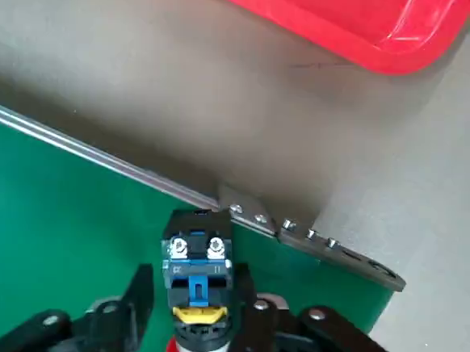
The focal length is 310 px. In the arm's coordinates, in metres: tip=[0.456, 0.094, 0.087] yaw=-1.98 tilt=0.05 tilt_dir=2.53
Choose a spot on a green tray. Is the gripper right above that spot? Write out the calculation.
Green tray: at (54, 230)
Spot straight below the gripper: (195, 277)
Gap right in the image: about -0.076 m
Gap up in the image: about 0.019 m
Image right, in the arm's axes = (cos(yaw), sin(yaw)) = (cos(-1.98), sin(-1.98)) = (-0.398, -0.917)
Image up, in the arm's axes = (-sin(yaw), cos(yaw)) = (0.917, -0.398)
Move = gap right * image right + gap up * image up = -0.076 * (-0.398, -0.917) + 0.019 * (0.917, -0.398) = (0.048, 0.062) m
Goal = tip + move = (0.456, 0.094) + (0.048, 0.062) = (0.504, 0.156) m
Distance to move = sqrt(0.048^2 + 0.062^2) = 0.078 m
Lined up (within 0.02 m)? 0.078 >= 0.02, so no
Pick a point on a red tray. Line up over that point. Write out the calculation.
Red tray: at (392, 23)
Spot straight below the gripper: (195, 277)
Gap right in the image: about 0.129 m
Gap up in the image: about 0.139 m
Image right, in the arm's axes = (cos(yaw), sin(yaw)) = (cos(-1.98), sin(-1.98)) = (-0.398, -0.917)
Image up, in the arm's axes = (-sin(yaw), cos(yaw)) = (0.917, -0.398)
Move = gap right * image right + gap up * image up = 0.129 * (-0.398, -0.917) + 0.139 * (0.917, -0.398) = (0.076, -0.174) m
Goal = tip + move = (0.456, 0.094) + (0.076, -0.174) = (0.532, -0.080) m
Distance to move = sqrt(0.076^2 + (-0.174)^2) = 0.190 m
Lined up to begin with (within 0.02 m)? 0.190 >= 0.02, so no
